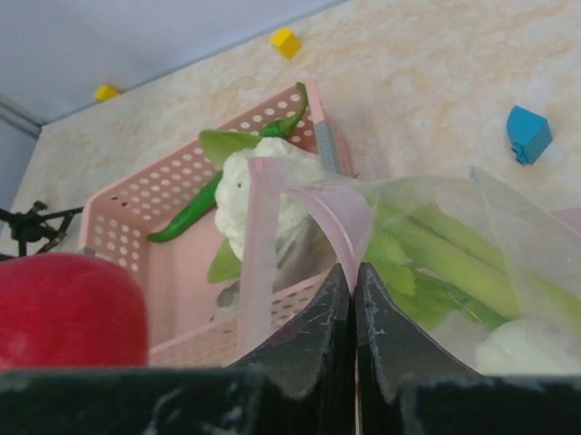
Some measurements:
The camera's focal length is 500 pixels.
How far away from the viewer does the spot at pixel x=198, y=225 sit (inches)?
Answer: roughly 23.2 inches
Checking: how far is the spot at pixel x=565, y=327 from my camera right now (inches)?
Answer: roughly 11.2 inches
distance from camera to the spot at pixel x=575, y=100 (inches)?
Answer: roughly 15.3 inches
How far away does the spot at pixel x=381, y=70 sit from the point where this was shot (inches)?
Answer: roughly 21.1 inches
